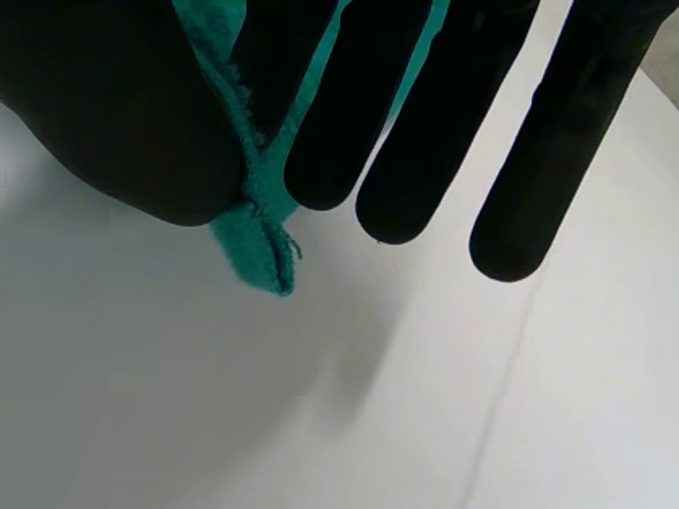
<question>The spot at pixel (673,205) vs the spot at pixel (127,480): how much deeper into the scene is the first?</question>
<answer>308 mm.</answer>
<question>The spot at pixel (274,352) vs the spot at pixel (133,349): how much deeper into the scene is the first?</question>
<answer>25 mm.</answer>
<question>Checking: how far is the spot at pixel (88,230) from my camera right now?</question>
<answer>160 mm.</answer>
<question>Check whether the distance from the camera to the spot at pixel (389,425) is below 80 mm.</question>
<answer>No.</answer>
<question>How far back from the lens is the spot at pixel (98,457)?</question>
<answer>134 mm.</answer>
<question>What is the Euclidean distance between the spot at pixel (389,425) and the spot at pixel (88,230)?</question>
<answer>101 mm.</answer>
